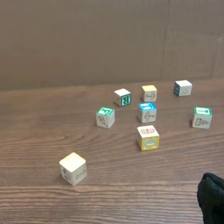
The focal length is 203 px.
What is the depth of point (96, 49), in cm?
58.5
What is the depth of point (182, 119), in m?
0.429
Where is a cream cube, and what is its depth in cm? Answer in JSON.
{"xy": [72, 168], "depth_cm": 29.0}
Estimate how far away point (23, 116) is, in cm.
49.1
